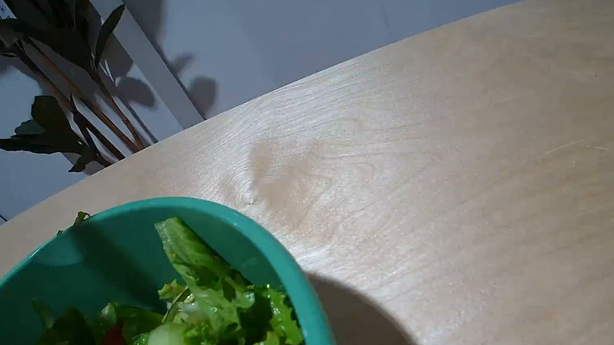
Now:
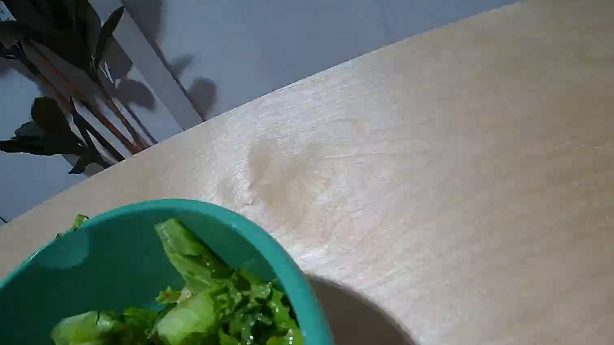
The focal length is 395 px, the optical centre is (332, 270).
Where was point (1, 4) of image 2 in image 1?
[1, 2]
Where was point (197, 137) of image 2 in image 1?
[198, 135]
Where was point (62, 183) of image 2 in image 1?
[62, 181]
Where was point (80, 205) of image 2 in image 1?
[81, 203]
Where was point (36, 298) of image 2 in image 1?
[36, 297]
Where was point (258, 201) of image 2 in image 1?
[260, 201]
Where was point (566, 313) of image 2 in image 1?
[570, 315]
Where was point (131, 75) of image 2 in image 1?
[131, 73]
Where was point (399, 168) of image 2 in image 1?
[401, 167]
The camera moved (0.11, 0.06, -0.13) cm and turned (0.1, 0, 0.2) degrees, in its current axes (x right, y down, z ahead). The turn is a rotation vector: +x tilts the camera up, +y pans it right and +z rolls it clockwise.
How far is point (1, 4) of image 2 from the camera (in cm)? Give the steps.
Same point in image 1: (1, 2)
Lens distortion: too large to triangulate
Depth ≈ 86.1 cm
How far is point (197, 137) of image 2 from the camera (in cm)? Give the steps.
Same point in image 1: (198, 135)
Lens distortion: small
Without the rotation = (198, 135) rotated by (-0.1, 0, -0.2) degrees = (198, 136)
Disparity in x = 198 - 197 = 1 px, too small to triangulate
Depth ≈ 38.1 cm
